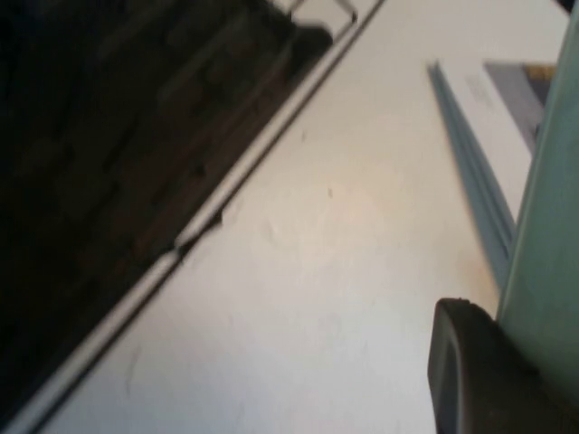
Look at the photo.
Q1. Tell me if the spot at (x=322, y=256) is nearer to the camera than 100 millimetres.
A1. No

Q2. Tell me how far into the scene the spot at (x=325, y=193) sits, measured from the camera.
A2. 35.2 centimetres

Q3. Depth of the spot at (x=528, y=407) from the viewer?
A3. 7.8 centimetres

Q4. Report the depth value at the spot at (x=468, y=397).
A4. 8.2 centimetres

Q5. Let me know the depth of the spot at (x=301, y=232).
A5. 33.0 centimetres

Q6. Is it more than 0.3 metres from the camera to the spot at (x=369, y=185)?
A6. Yes

